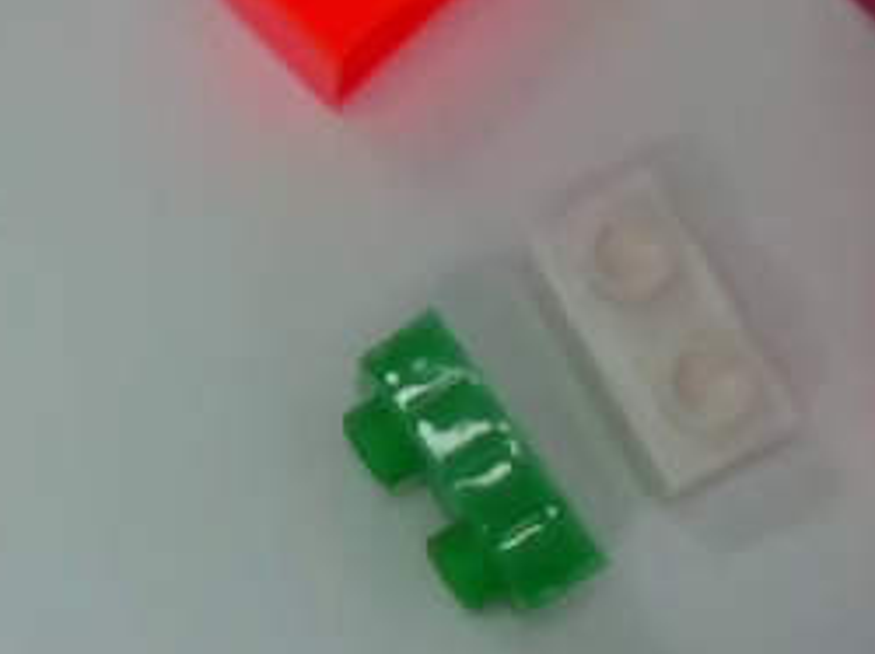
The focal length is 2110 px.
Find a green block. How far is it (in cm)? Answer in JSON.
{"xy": [425, 424], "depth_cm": 21.7}
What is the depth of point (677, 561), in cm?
22.7
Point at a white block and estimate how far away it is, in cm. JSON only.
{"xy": [691, 382], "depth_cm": 22.1}
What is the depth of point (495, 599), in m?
0.222
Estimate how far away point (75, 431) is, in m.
0.232
